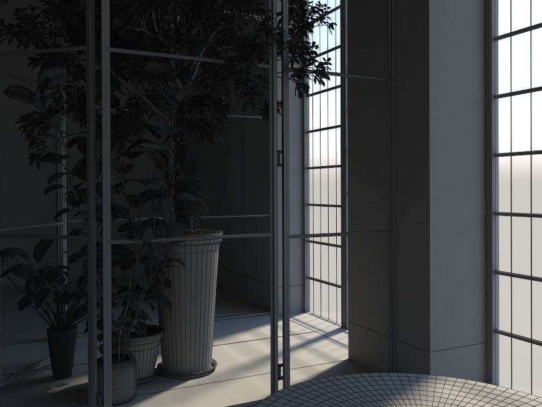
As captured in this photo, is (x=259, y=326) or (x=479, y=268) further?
(x=259, y=326)

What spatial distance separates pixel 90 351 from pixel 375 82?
280cm

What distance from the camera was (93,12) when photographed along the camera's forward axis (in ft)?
10.4

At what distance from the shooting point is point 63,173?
4.37m

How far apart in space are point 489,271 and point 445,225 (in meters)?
0.52

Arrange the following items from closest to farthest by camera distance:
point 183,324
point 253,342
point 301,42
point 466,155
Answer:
point 301,42 < point 466,155 < point 183,324 < point 253,342

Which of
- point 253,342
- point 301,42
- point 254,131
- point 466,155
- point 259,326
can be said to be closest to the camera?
point 301,42

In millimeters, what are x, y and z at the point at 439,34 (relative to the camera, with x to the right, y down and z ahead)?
(1166, -1173, 3796)

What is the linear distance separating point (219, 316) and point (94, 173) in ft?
11.2

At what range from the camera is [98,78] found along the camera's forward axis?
12.2ft

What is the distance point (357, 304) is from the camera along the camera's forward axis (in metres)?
4.59

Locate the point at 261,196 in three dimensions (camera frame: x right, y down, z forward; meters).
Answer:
(-0.11, -0.09, 6.69)

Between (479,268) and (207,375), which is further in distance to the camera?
(207,375)

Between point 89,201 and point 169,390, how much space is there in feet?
5.25

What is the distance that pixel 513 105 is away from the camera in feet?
12.6

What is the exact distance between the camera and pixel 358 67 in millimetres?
4505

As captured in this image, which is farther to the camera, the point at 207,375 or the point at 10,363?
the point at 10,363

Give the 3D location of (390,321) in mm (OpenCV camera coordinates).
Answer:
(889, 877, 4140)

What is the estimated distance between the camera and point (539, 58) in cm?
363

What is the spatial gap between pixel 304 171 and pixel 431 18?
9.49ft

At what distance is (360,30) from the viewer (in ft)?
14.7

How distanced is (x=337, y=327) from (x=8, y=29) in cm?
403

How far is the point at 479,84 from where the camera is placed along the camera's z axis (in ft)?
13.0
